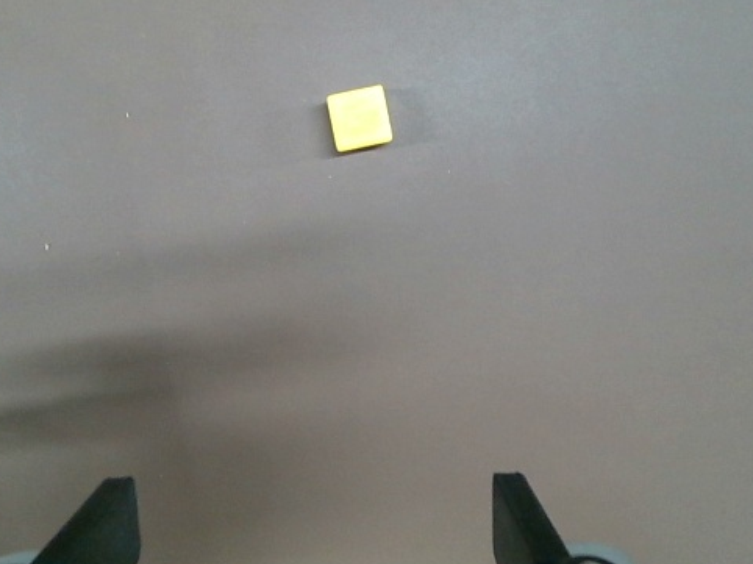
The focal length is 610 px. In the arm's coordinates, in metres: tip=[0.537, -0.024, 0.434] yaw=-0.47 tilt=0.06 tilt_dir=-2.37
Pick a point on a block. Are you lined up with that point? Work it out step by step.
Block: pixel (360, 121)
Where the gripper would land: (348, 248)
Gap right in the picture ~ 0.013 m
Gap up in the picture ~ 0.119 m
Picture right, in the arm's axes = (cos(yaw), sin(yaw)) = (cos(-0.47), sin(-0.47)) = (0.892, -0.453)
Picture up, in the arm's axes = (-sin(yaw), cos(yaw)) = (0.453, 0.892)
Move = gap right * picture right + gap up * picture up = 0.013 * (0.892, -0.453) + 0.119 * (0.453, 0.892) = (0.066, 0.100) m
Goal = tip + move = (0.537, -0.024) + (0.066, 0.100) = (0.603, 0.076) m
Length of the move = sqrt(0.066**2 + 0.100**2) = 0.120 m
Lined up (within 0.02 m)? 0.120 >= 0.02, so no
